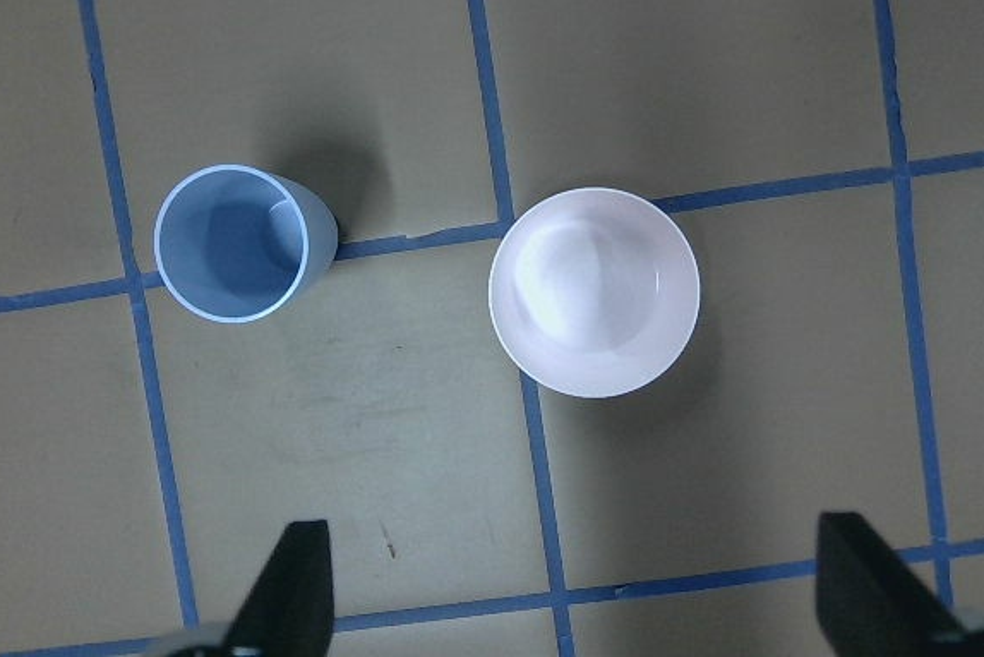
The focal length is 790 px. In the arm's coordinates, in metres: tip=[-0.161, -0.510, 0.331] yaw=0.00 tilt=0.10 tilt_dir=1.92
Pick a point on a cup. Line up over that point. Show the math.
Cup: at (246, 237)
Going straight down, the gripper lands at: (550, 330)
Error right in the image ≈ -0.186 m
Error up in the image ≈ 0.062 m
Image right, in the arm's axes = (cos(yaw), sin(yaw)) = (cos(0.00), sin(0.00)) = (1.000, 0.000)
Image up, in the arm's axes = (-sin(yaw), cos(yaw)) = (0.000, 1.000)
Move = error right × image right + error up × image up = -0.186 × (1.000, 0.000) + 0.062 × (0.000, 1.000) = (-0.186, 0.062) m
Goal = tip + move = (-0.161, -0.510) + (-0.186, 0.062) = (-0.347, -0.448) m
Length of the move = √((-0.186)² + 0.062²) = 0.196 m
Already lined up (within 0.02 m)? 0.196 ≥ 0.02, so no
